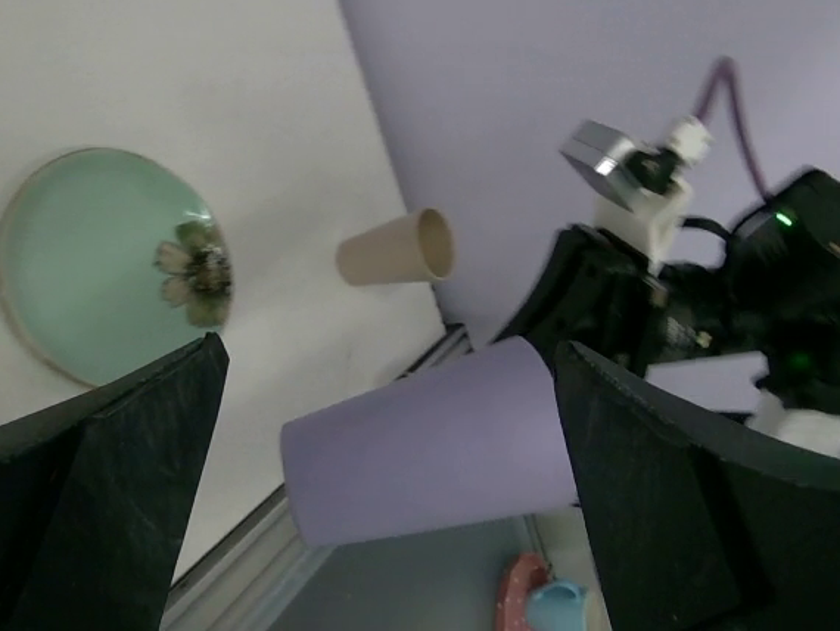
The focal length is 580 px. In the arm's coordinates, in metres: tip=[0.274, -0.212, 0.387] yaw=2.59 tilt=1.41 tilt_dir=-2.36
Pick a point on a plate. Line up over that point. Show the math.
Plate: at (112, 273)
Going straight down, the gripper lands: left of the image
Offset right in the image ≈ 0.100 m
Offset up in the image ≈ 0.145 m
Image right, in the arm's axes = (cos(yaw), sin(yaw)) = (cos(2.59), sin(2.59)) = (-0.852, 0.524)
Image up, in the arm's axes = (-sin(yaw), cos(yaw)) = (-0.524, -0.852)
Move = offset right × image right + offset up × image up = 0.100 × (-0.852, 0.524) + 0.145 × (-0.524, -0.852) = (-0.161, -0.071) m
Target = tip + move = (0.274, -0.212) + (-0.161, -0.071) = (0.113, -0.283) m
Length of the move = √((-0.161)² + (-0.071)²) = 0.176 m
Lined up to begin with (within 0.02 m)? 0.176 ≥ 0.02, so no
